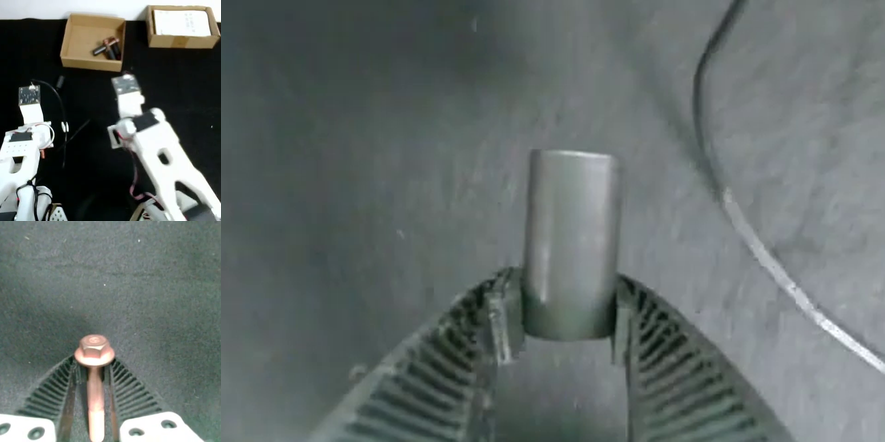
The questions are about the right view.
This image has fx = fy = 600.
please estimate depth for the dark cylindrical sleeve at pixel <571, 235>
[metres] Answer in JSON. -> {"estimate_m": 0.118}
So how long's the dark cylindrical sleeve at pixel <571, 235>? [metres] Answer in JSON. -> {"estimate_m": 0.038}
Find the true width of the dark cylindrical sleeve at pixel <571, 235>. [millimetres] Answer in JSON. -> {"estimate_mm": 19}
